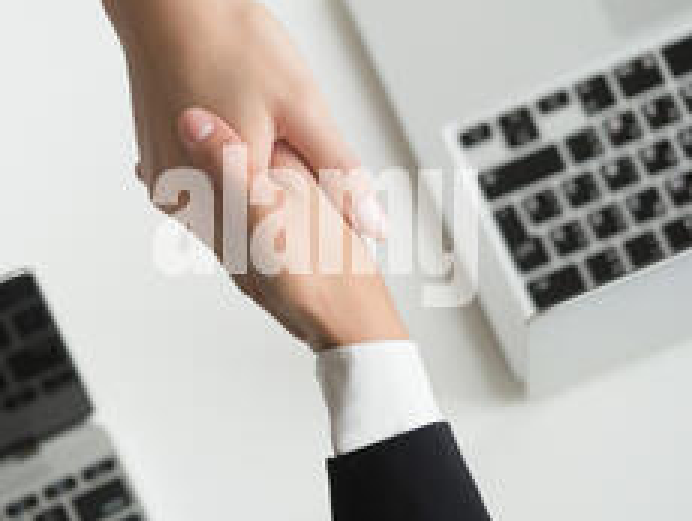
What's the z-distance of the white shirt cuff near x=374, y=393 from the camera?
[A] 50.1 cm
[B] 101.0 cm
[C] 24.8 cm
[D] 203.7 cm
B
